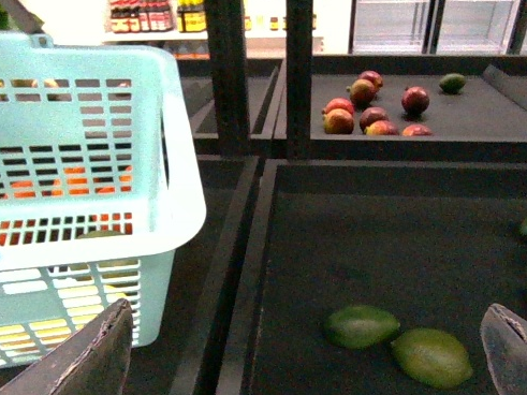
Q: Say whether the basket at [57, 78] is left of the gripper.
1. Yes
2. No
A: 1
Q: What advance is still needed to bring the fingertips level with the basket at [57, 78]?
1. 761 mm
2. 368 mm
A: 2
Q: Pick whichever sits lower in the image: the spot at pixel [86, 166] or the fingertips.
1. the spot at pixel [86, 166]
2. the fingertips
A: 2
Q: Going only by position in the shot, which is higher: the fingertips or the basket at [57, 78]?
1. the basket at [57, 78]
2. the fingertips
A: 1
